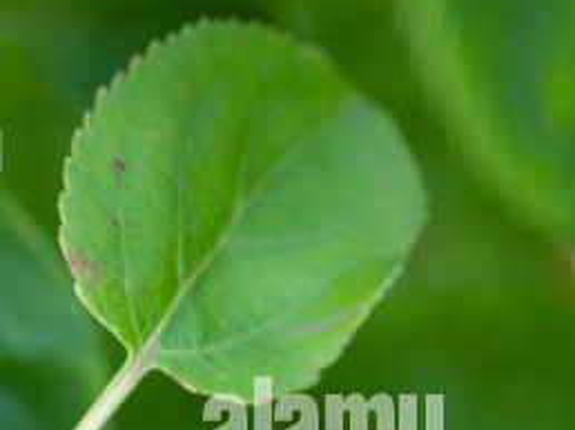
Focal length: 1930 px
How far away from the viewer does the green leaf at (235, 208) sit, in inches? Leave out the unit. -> 10.9
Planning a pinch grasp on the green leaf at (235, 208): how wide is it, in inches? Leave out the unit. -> 2.0
